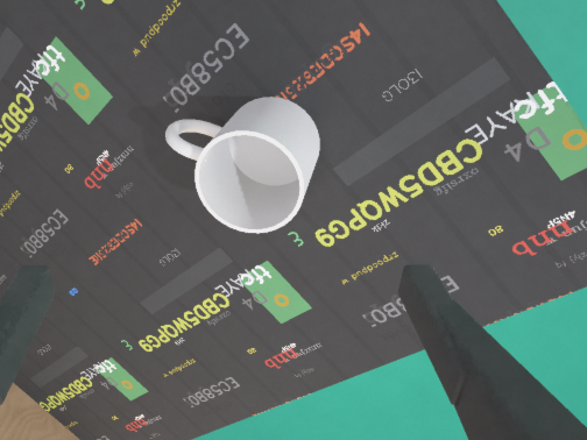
### Given 7 inches, is the mug at column 253, row 165 nearer the camera than that? Reply YES or NO.
NO

### Given 10 inches, is the spot at column 585, row 194 nearer the camera than that? Reply YES or NO.
NO

### Given 100 inches, is the spot at column 570, row 401 nearer the camera than that? Reply YES or NO.
YES

### Given 30 inches, is the spot at column 309, row 406 nearer the camera than that? Reply YES or NO.
NO

### Given 5.9 inches, is the spot at column 478, row 128 nearer the camera than that? Reply YES or NO.
NO

